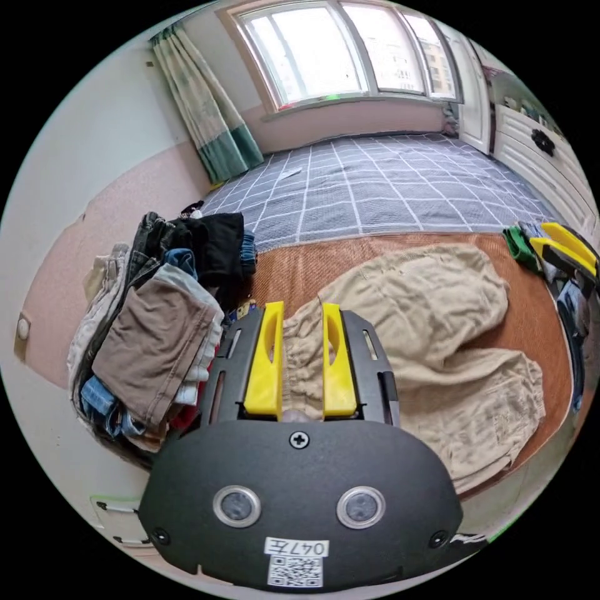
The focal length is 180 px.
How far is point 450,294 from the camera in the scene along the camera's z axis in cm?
60.2

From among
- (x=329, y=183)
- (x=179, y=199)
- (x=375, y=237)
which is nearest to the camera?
(x=375, y=237)

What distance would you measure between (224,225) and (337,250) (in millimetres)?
590

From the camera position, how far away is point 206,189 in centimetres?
260.4

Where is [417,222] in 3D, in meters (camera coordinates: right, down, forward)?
(0.702, -0.499, 0.864)

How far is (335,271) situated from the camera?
2.728 feet

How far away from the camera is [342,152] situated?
6.087 feet

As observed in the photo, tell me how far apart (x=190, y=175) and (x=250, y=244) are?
2811 millimetres

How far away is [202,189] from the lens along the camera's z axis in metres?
2.516

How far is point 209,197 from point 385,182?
267.2 centimetres

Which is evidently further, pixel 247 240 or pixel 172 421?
pixel 247 240

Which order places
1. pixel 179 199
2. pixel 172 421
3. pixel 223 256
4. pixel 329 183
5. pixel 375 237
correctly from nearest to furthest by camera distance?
pixel 172 421
pixel 223 256
pixel 375 237
pixel 329 183
pixel 179 199

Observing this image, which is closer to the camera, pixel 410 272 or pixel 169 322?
pixel 169 322

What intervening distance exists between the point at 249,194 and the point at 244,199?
0.115 meters

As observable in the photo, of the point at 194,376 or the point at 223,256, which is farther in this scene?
the point at 223,256

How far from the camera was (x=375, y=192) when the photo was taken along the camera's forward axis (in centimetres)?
112.3

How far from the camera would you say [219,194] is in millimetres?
2230

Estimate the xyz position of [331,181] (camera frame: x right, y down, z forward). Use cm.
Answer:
(27.2, -113.5, 137.5)

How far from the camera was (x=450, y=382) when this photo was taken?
41.1cm

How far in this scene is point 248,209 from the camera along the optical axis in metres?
1.507

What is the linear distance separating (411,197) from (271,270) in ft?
3.770

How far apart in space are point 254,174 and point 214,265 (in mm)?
2528

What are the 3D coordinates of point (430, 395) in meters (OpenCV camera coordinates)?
(0.407, 0.287, 0.427)
